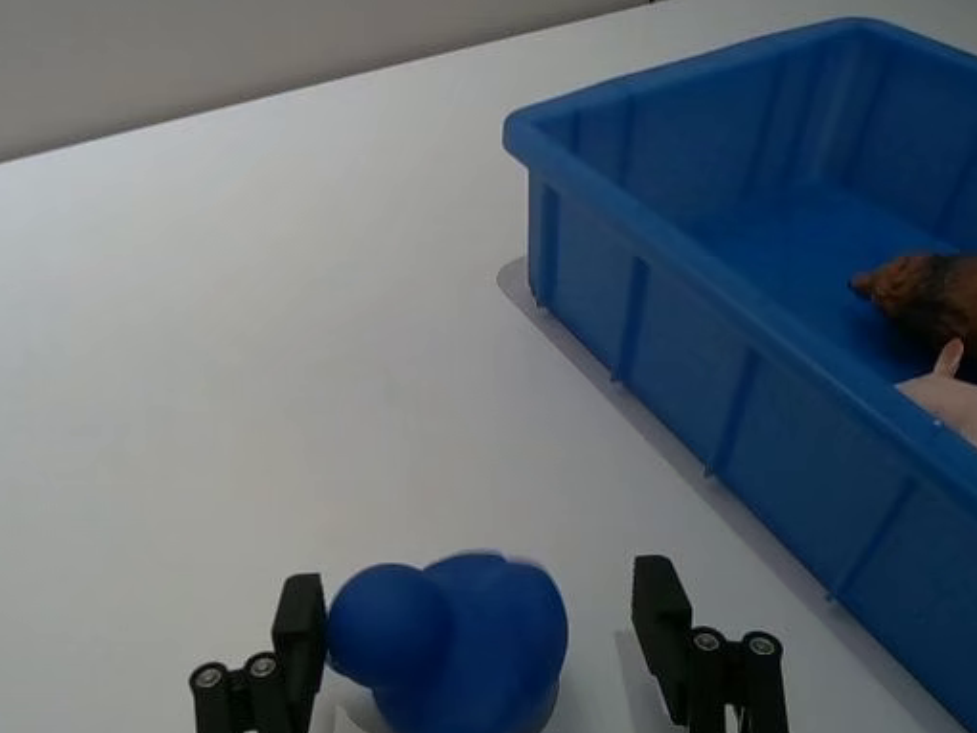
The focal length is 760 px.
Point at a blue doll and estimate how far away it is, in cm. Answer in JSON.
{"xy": [454, 647], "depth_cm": 15.1}
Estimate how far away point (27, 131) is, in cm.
38.0
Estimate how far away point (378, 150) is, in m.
0.373
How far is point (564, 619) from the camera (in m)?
0.172
